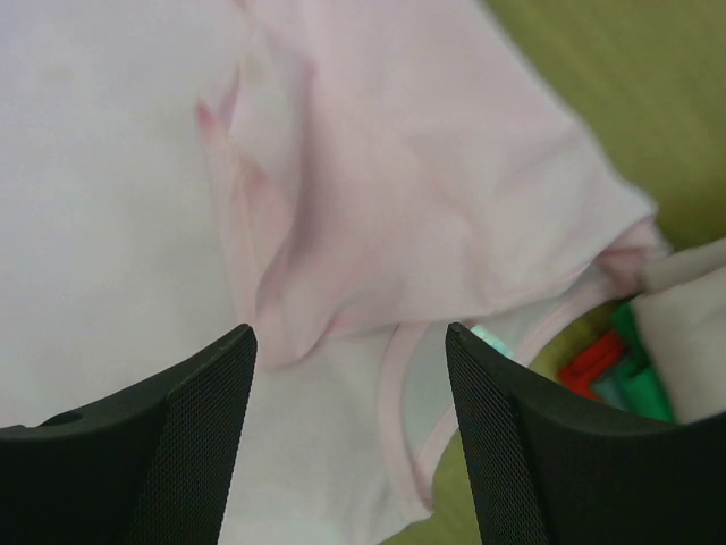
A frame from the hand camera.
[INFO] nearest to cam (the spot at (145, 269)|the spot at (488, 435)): spot at (488, 435)
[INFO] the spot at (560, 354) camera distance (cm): 24.8
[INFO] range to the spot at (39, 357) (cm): 23.9
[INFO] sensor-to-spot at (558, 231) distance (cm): 22.8
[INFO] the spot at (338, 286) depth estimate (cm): 24.0
